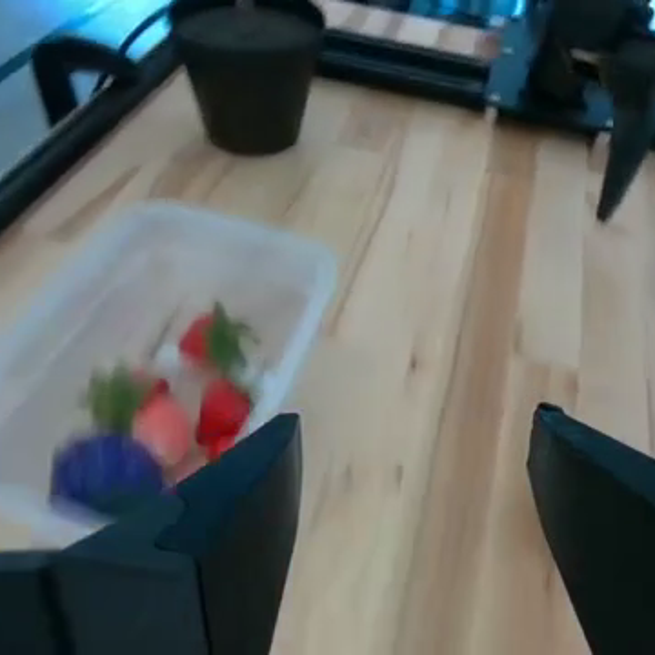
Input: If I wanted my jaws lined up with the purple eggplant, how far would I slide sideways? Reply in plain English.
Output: The horizontal offset in the image from the tool tip to the purple eggplant is 0.118 metres to the left.
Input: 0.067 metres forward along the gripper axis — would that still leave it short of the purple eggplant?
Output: yes
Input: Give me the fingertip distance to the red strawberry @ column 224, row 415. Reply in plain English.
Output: From the end effector fingertips to the red strawberry @ column 224, row 415 it is 0.203 metres.
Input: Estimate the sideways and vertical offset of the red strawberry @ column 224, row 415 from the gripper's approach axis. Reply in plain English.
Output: To center the red strawberry @ column 224, row 415 on the tool axis, the gripper moves 0.077 metres to the left and 0.084 metres down.
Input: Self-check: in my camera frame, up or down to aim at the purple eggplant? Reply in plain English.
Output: In the camera picture, the vertical way to aim at the purple eggplant is down.
